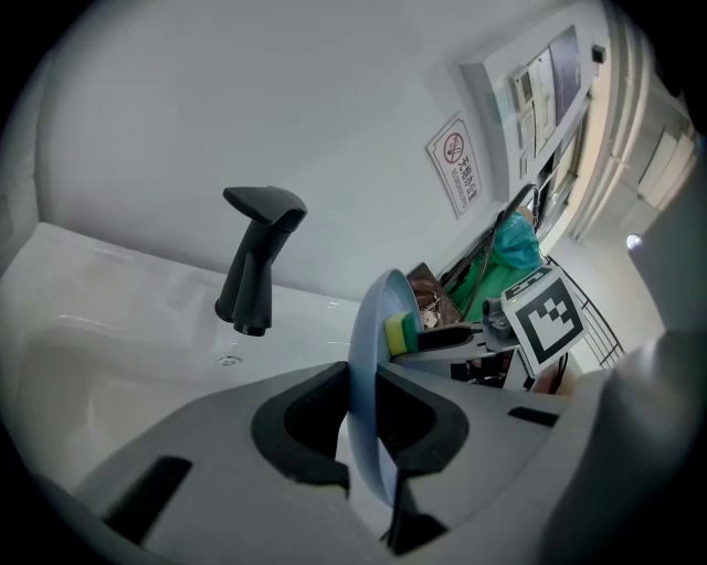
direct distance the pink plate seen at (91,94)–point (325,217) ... Not in this picture.
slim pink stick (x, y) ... Can't see any slim pink stick.
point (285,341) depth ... 25.1 cm.
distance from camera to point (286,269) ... 30.9 cm.
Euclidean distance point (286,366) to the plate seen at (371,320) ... 21.9 cm.
